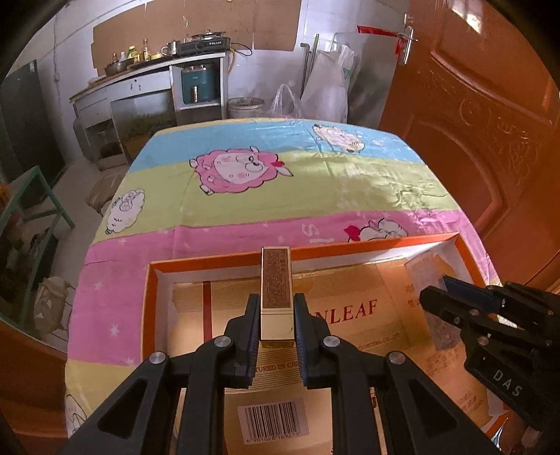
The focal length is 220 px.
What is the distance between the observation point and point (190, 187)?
23.2 centimetres

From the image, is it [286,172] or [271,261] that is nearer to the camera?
[271,261]

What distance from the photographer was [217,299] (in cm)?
15.4

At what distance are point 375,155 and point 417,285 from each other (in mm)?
256

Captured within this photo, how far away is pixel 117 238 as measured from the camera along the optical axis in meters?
0.180

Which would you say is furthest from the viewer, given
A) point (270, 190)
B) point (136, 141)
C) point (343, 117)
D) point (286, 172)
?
point (136, 141)

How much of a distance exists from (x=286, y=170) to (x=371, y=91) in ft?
4.207

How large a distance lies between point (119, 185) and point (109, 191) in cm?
80.9

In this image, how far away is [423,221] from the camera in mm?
234

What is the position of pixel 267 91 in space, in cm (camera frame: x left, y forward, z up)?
(8.5, 145.3, 127.4)

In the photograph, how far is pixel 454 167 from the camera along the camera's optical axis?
0.449m

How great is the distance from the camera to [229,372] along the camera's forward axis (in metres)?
0.062

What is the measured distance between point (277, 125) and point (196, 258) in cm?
31.3

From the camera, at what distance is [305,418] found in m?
0.104

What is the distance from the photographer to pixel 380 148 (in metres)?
0.341

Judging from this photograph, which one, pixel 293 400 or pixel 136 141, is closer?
pixel 293 400

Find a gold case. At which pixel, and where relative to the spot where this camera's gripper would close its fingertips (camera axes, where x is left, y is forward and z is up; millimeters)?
[277,280], offset (0, -12, 15)

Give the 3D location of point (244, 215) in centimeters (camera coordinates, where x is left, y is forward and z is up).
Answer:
(3.4, 21.1, 2.9)
